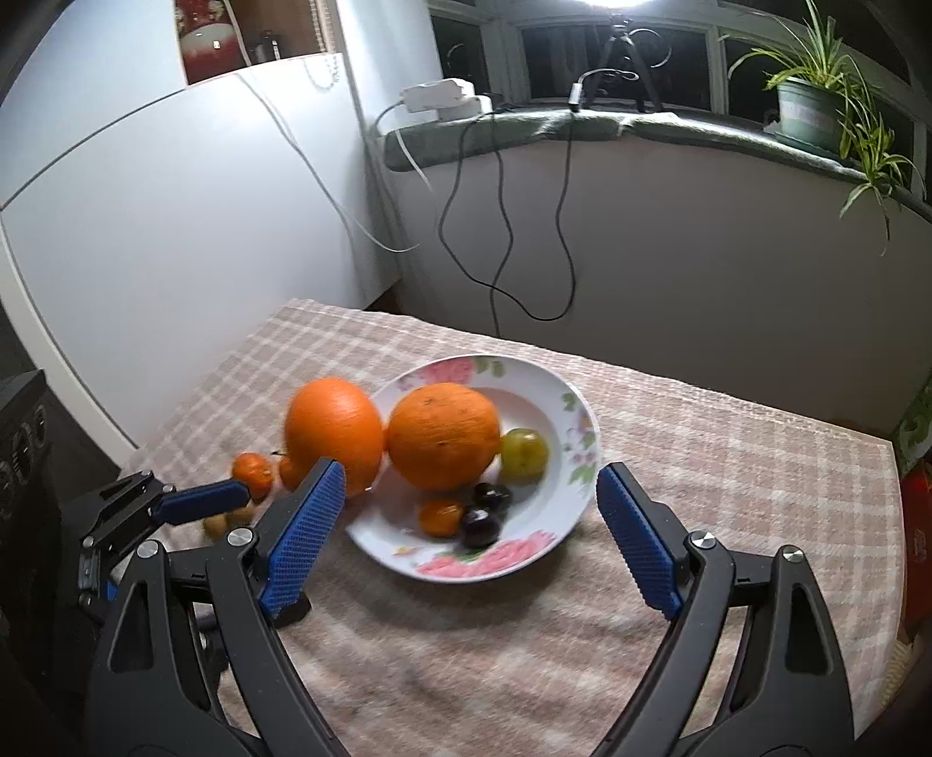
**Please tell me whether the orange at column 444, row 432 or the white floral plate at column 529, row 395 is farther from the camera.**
The white floral plate.

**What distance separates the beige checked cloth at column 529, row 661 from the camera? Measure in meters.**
Around 0.147 meters.

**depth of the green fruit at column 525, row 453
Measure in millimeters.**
Around 218 millimeters.

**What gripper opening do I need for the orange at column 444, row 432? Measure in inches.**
Around 2.7 inches.

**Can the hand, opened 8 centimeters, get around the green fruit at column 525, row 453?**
Yes.

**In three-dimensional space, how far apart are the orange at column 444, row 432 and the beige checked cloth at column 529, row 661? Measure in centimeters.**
Around 14.4 centimeters.

